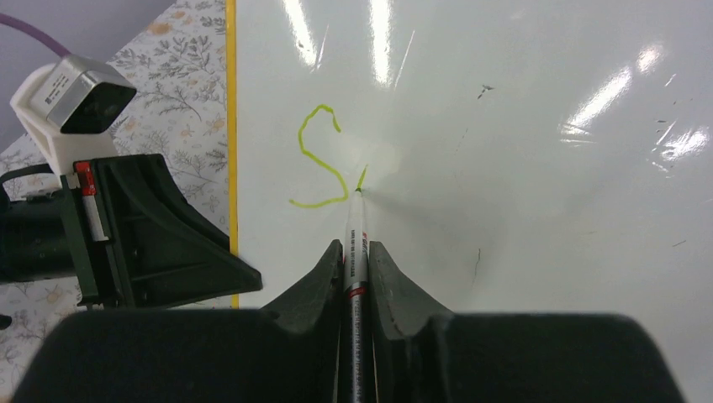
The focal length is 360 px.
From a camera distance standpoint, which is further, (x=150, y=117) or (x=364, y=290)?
(x=150, y=117)

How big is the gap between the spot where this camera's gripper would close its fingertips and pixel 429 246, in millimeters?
62

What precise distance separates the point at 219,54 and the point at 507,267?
1.600 feet

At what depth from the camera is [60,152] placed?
21.0cm

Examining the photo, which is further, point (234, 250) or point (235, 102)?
point (234, 250)

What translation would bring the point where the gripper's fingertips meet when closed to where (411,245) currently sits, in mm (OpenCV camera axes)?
(29, 4, 52)

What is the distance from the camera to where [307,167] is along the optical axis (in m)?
0.203

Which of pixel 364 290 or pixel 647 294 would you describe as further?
pixel 647 294

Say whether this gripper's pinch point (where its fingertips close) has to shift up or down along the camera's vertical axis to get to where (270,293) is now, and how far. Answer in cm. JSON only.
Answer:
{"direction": "down", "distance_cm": 4.2}

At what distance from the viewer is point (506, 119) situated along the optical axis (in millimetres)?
161

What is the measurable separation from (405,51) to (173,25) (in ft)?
1.756

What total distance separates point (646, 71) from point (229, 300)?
1.099 ft

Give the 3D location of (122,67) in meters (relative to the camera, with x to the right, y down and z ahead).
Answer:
(-0.339, -0.197, 0.512)

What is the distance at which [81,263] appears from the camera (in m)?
0.215

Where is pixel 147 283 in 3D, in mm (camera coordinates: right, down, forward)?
(-139, 51, 235)

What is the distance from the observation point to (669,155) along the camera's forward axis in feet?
0.480

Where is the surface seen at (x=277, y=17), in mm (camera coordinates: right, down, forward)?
(-40, -92, 175)

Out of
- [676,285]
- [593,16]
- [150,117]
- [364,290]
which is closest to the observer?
[364,290]

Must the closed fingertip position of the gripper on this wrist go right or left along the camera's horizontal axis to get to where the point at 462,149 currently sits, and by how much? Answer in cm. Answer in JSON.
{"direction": "right", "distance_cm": 4.9}

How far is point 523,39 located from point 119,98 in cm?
23.9

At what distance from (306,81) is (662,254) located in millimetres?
185

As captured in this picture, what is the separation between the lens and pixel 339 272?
0.364 ft

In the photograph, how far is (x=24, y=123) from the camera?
205 millimetres

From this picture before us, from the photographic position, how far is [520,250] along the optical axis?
18.2cm

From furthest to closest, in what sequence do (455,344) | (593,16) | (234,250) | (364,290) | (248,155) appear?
(234,250)
(248,155)
(593,16)
(364,290)
(455,344)

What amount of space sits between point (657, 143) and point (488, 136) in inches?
2.58

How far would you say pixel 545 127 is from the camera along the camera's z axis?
0.515 ft
